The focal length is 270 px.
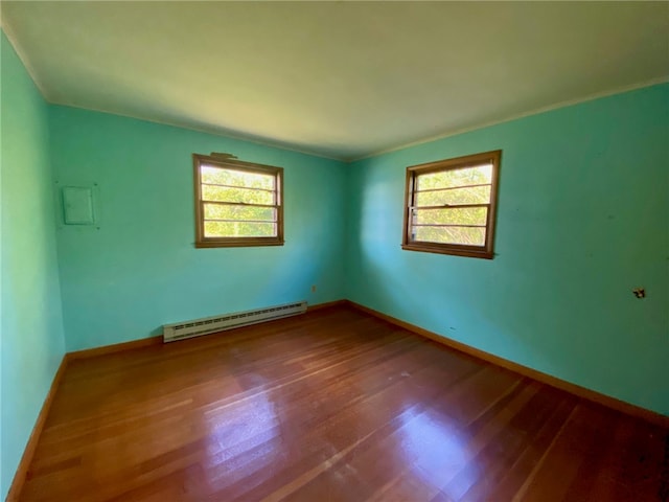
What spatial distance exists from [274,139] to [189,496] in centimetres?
326

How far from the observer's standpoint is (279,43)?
1.52 metres

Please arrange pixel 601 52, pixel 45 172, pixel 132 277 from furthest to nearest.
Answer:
pixel 132 277
pixel 45 172
pixel 601 52

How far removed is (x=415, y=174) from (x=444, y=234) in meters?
0.89

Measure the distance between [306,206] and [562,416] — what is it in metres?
3.45

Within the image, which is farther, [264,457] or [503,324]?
[503,324]

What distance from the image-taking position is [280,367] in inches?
101

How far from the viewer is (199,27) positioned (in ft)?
4.59

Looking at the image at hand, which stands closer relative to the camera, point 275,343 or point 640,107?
point 640,107

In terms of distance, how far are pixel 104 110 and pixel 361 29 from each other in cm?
254

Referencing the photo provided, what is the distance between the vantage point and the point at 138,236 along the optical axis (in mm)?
2777

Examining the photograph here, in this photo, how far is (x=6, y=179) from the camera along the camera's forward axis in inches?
55.7

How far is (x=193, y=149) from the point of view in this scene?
2.99 meters

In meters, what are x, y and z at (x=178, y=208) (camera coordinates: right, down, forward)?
(-1.74, -0.47, 2.97)

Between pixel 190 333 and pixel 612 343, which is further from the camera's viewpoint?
pixel 190 333

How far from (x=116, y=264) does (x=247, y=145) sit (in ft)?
6.37

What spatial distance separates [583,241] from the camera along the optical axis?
2154 mm

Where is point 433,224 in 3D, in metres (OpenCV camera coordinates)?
(1.20, -0.32, 3.23)

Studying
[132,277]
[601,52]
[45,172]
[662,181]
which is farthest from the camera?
[132,277]

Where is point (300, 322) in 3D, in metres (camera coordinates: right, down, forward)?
(-0.47, 1.00, 3.72)

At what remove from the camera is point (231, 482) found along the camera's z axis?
140 centimetres

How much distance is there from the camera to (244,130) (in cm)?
298

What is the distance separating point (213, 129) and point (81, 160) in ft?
4.04
